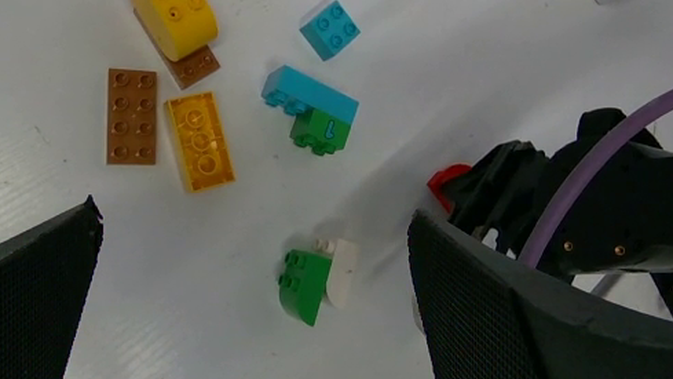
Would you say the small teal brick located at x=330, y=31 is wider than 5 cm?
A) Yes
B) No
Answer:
B
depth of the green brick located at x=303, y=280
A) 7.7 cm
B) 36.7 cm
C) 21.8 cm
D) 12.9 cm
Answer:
B
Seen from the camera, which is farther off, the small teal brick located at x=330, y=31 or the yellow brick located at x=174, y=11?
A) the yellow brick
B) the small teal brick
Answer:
B
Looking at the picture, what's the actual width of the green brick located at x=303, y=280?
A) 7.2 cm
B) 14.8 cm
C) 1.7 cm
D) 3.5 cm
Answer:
D
